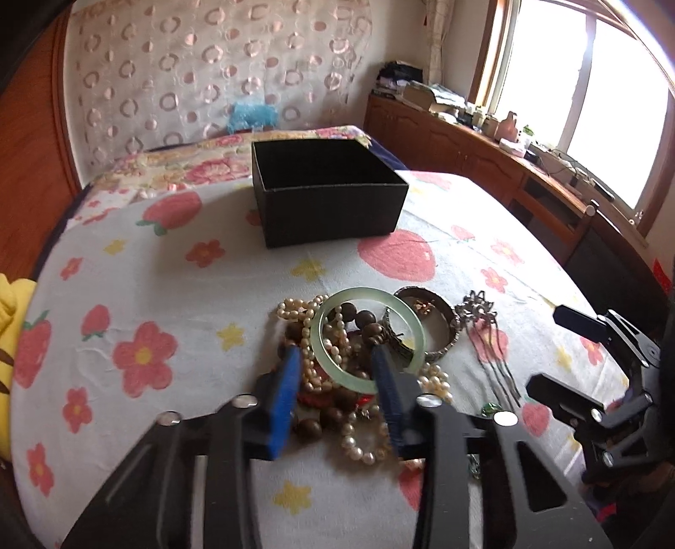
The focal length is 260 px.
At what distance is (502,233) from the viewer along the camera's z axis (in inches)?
12.01

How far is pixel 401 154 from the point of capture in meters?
1.702

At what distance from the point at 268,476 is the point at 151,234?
0.241 m

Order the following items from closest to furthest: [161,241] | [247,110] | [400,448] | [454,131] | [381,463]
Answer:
[400,448] < [381,463] < [161,241] < [454,131] < [247,110]

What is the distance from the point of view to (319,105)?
1695 mm

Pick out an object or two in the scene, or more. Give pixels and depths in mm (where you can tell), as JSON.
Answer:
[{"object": "pale green jade bangle", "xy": [368, 338]}, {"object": "silver hair comb", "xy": [478, 307], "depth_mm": 183}, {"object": "silver cuff", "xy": [439, 327], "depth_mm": 185}, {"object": "open black box", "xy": [329, 199], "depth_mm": 197}, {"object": "pearl strand", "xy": [363, 439]}]

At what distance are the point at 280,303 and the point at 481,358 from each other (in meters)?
0.156

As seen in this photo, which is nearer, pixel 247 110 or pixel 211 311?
pixel 211 311

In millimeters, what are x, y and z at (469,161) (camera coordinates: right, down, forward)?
(750, -717, 1213)

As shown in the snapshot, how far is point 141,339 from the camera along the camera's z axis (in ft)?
0.467

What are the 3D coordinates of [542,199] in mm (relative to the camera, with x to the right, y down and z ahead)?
(1029, -438, 943)

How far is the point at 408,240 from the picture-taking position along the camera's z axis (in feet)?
0.827

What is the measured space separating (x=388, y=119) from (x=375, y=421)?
6.983 ft

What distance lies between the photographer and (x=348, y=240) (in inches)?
9.36

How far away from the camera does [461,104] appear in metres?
1.306

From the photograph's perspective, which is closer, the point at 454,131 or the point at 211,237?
the point at 211,237

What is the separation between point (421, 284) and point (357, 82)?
2.215 meters

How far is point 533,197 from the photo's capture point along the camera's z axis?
950mm
